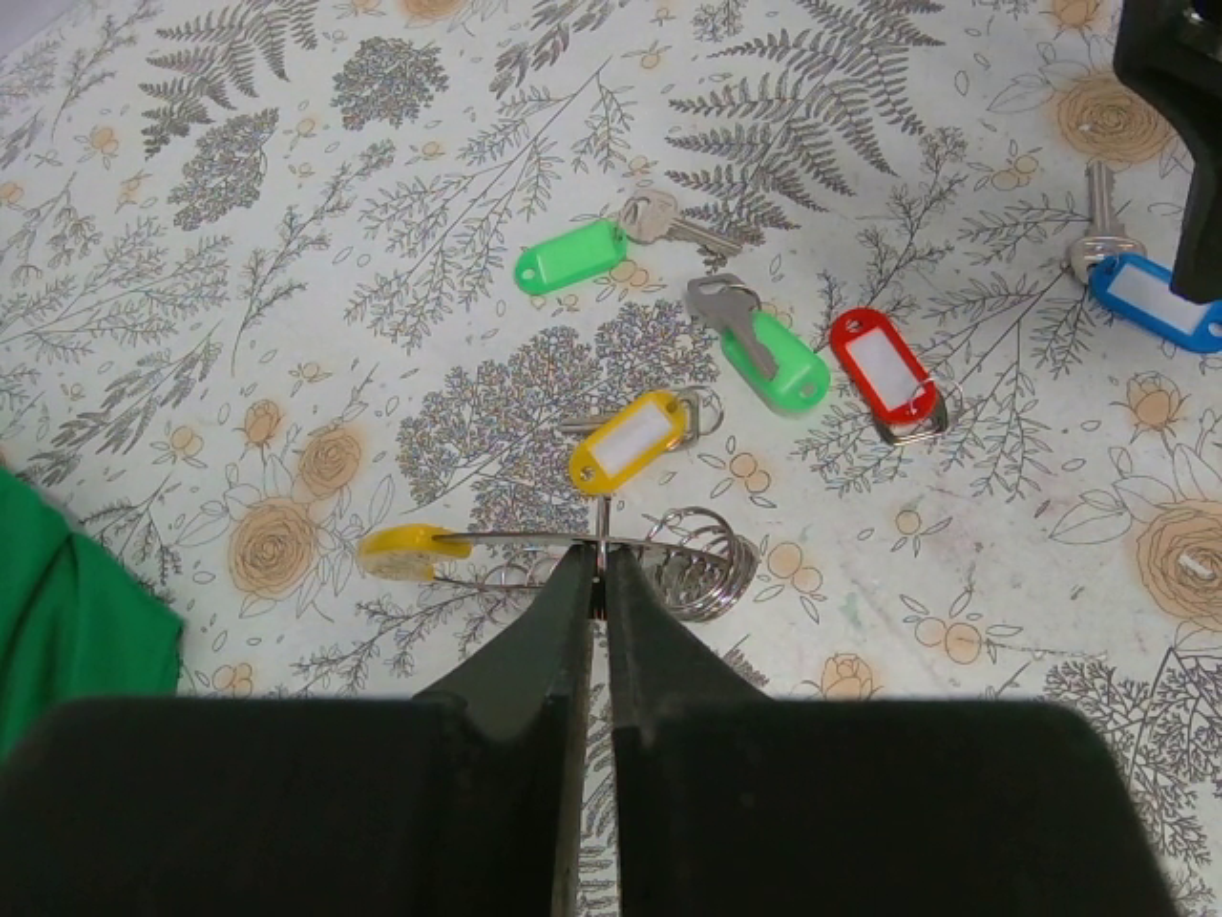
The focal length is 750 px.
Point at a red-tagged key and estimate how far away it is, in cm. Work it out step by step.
Position in the image: (871, 352)
Edges: (846, 312), (919, 422)
Apparent size = √((919 - 846)² + (422 - 312)²) = 132 px
Actual size ≈ 4.9 cm
Depth = focal length · actual size / apparent size = 750 · 4.9 / 132 = 27.8 cm
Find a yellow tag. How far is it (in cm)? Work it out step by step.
Position in the image: (652, 425)
Edges: (573, 484), (680, 403)
Apparent size = √((680 - 573)² + (484 - 403)²) = 134 px
Actual size ≈ 4.9 cm
Depth = focal length · actual size / apparent size = 750 · 4.9 / 134 = 27.4 cm
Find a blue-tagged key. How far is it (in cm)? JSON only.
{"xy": [1131, 285], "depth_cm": 25.4}
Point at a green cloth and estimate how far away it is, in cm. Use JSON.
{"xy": [83, 631], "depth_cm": 27.4}
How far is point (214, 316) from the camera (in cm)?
33.2
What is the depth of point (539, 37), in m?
0.347
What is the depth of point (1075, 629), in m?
0.228
